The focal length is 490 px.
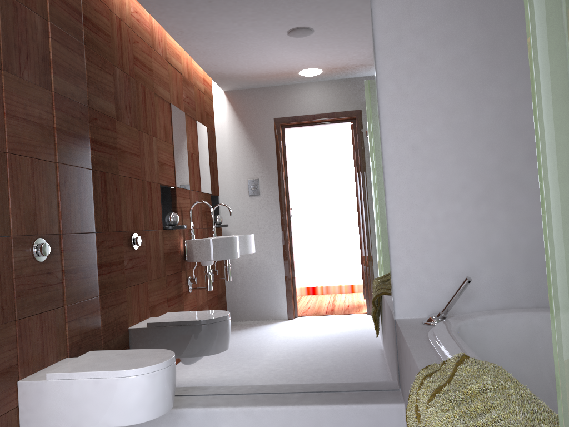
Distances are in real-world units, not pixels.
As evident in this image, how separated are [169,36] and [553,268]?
2293 millimetres

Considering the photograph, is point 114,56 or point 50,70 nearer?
point 50,70

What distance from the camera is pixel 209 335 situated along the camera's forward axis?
2387 millimetres

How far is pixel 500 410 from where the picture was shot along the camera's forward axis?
1011 mm

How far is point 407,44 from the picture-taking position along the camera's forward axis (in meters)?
2.31

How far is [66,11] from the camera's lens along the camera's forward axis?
7.72 ft

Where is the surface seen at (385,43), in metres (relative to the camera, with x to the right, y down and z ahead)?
(0.48, -0.80, 2.32)

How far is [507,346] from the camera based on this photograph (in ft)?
6.74

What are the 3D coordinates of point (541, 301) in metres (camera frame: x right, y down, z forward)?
(1.16, 0.39, 2.22)

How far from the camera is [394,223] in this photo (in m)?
2.30

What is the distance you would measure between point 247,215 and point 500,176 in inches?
46.7

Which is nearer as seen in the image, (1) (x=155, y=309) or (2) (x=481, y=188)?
(2) (x=481, y=188)

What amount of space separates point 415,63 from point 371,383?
59.2 inches

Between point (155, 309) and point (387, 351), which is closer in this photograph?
point (387, 351)

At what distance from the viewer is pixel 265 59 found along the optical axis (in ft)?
7.79

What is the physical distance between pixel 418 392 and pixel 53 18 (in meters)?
2.16

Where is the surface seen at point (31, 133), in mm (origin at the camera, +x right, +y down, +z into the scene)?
(-1041, -330, 2027)

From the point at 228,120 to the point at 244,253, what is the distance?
2.13 ft

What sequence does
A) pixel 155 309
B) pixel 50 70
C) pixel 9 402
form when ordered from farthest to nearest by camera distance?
pixel 155 309 → pixel 50 70 → pixel 9 402

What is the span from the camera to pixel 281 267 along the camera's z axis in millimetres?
2347

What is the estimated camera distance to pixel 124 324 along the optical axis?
8.02 feet

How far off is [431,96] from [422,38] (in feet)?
0.90

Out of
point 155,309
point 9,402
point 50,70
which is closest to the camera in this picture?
point 9,402
